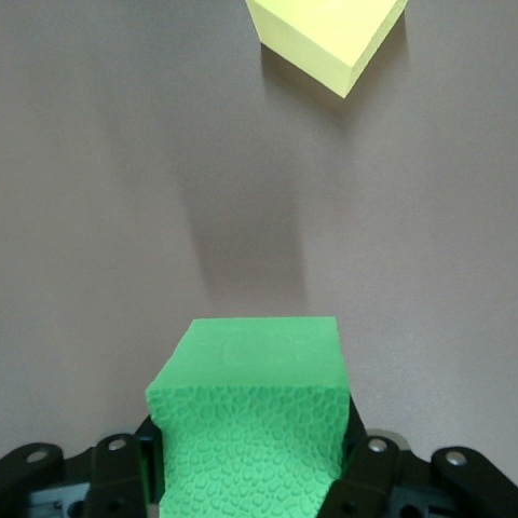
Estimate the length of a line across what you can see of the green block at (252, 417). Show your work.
Real size ≈ 5.8 cm
Endpoints: (152, 417), (348, 417)
Size in pixels = 348 - 152 = 196 px
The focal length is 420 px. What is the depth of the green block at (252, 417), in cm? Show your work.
Distance = focal length * real size / size in pixels = 420 * 5.8 / 196 = 12.4 cm
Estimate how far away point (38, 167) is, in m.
0.28
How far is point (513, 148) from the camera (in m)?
0.25
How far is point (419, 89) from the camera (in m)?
0.25
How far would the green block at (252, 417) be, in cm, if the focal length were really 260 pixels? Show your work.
Distance = focal length * real size / size in pixels = 260 * 5.8 / 196 = 7.7 cm
